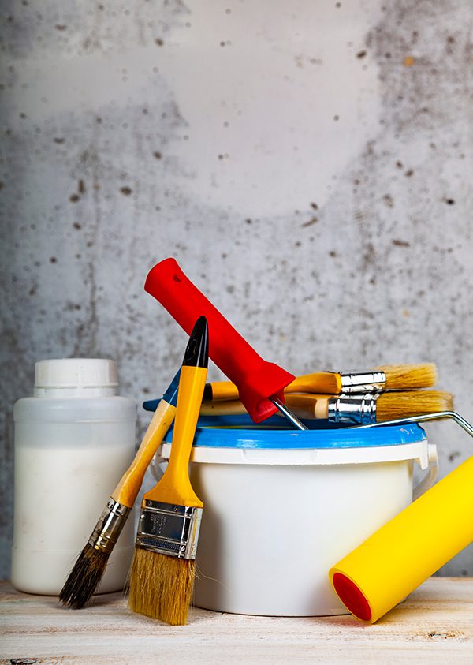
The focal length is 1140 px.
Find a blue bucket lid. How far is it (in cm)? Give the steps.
Pixel: (296, 437)
Edge pixels: (169, 432), (426, 437)
Apparent size = √((426 − 169)² + (437 − 432)²) = 257 px
True size ≈ 19.0 cm
Depth = focal length × true size / apparent size = 1140 × 19.0 / 257 = 84.3 cm
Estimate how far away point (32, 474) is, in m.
0.923
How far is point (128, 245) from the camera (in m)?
1.117
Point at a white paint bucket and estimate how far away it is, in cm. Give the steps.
Pixel: (292, 507)
Edge pixels: (198, 562), (425, 434)
Apparent size = √((425 − 198)² + (562 − 434)²) = 261 px
True size ≈ 19.3 cm
Depth = focal length × true size / apparent size = 1140 × 19.3 / 261 = 84.3 cm
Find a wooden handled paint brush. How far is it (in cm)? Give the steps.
Pixel: (173, 506)
Edge pixels: (157, 617), (202, 316)
Apparent size = √((202 − 157)² + (617 − 316)²) = 304 px
True size ≈ 22.1 cm
Depth = focal length × true size / apparent size = 1140 × 22.1 / 304 = 82.9 cm
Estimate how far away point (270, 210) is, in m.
1.118
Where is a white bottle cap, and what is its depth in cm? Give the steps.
Pixel: (76, 373)
Edge pixels: (35, 374), (117, 372)
Apparent size = √((117 − 35)² + (374 − 372)²) = 82 px
True size ≈ 6.8 cm
Depth = focal length × true size / apparent size = 1140 × 6.8 / 82 = 94.5 cm
